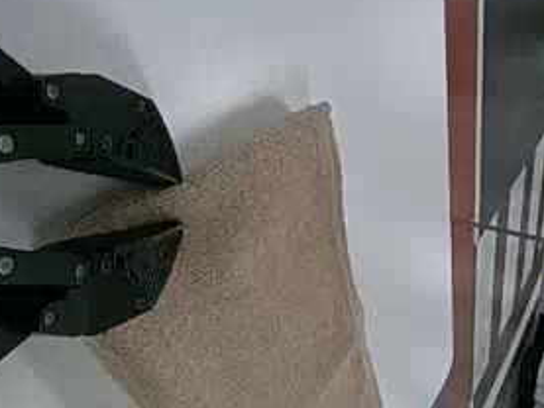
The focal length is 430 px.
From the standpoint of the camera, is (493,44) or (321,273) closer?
(321,273)

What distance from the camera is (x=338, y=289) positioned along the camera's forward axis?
1.049 feet

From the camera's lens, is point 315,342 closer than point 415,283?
Yes

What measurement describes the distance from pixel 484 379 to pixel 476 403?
29.3cm

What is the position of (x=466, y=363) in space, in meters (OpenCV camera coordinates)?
(1.983, 1.639, 4.119)

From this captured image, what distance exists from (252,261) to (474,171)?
3304mm

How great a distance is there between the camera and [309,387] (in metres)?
0.322

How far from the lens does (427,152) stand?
1.385 feet

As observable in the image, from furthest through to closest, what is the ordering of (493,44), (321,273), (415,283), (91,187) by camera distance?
1. (493,44)
2. (415,283)
3. (321,273)
4. (91,187)

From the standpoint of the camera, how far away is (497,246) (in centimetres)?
414.5

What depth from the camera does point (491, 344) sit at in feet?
15.845

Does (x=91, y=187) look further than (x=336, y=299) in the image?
No

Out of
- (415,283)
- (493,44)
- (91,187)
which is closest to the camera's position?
(91,187)

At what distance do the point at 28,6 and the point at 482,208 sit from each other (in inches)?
149.11

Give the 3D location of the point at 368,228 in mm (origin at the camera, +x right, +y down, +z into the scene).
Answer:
(85, 22, 366)

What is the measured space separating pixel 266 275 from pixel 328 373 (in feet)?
0.420

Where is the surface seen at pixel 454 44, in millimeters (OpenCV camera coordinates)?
(1085, -955, 2409)

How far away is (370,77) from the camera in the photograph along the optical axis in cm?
32.4

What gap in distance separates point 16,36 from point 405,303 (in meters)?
0.417

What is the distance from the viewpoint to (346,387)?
0.363 meters

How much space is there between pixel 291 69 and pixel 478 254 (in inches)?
152.02

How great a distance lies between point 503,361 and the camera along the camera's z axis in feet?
18.447

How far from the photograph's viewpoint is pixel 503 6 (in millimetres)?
2897
